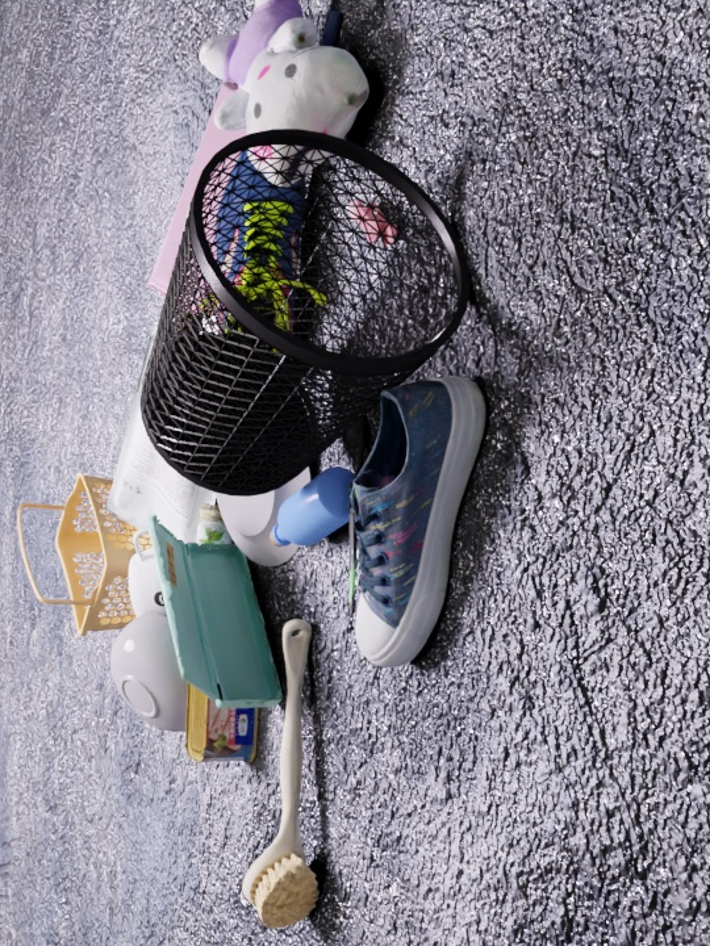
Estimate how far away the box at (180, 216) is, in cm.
129.2
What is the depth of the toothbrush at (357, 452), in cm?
100.5
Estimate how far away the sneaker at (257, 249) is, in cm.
114.9
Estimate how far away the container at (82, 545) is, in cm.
149.3
